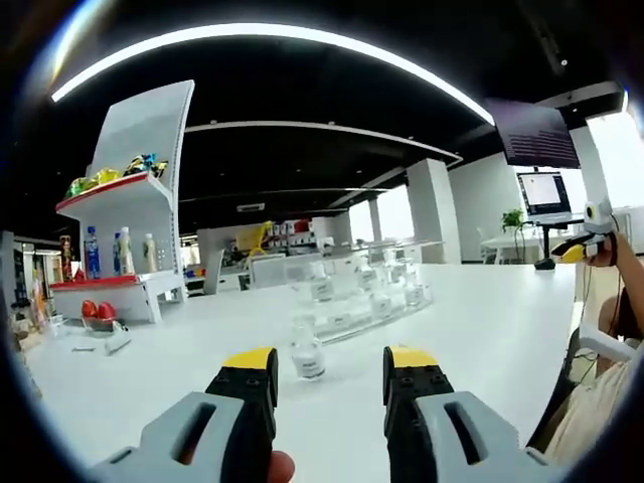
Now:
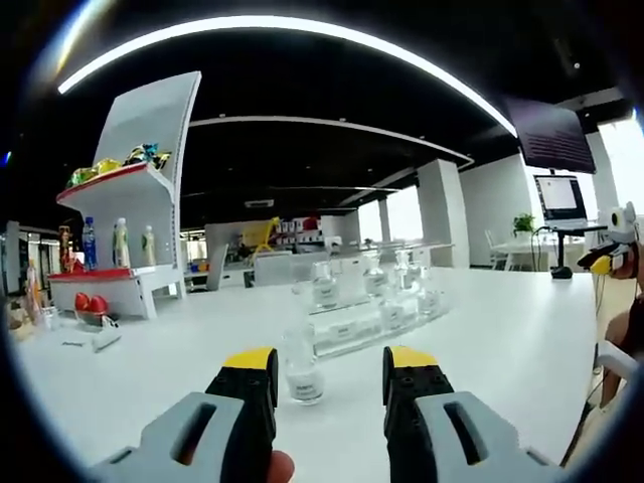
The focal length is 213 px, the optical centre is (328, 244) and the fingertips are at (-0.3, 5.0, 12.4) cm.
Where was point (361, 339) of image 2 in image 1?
[355, 328]
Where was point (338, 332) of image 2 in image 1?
[335, 321]
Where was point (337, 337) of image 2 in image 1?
[334, 326]
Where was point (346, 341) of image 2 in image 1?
[342, 330]
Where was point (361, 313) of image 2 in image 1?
[354, 306]
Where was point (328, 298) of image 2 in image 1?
[324, 293]
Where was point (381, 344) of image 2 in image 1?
[374, 334]
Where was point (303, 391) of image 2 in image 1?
[308, 370]
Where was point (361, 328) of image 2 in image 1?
[355, 319]
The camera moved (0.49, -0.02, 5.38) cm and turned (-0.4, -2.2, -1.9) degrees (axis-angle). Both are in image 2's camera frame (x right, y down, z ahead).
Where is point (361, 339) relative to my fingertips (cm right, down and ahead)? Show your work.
Match in image 1: (355, 328)
Lens distortion: too large to triangulate
Depth ≈ 34.6 cm
Right of the camera ≈ 5.9 cm
Down from the camera ≈ 16.7 cm
Offset = (right, down, depth) - fingertips = (5.9, 16.7, 34.6) - (-0.3, 5.0, 12.4) = (6.2, 11.7, 22.2) cm
Between the fingers? no
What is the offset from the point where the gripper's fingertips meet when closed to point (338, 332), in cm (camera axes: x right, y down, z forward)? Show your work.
Match in image 1: (335, 321)
Lens distortion: too large to triangulate
Depth ≈ 33.3 cm
Right of the camera ≈ 1.7 cm
Down from the camera ≈ 14.6 cm
Offset = (right, down, depth) - fingertips = (1.7, 14.6, 33.3) - (-0.3, 5.0, 12.4) = (2.0, 9.6, 20.9) cm
Between the fingers? no
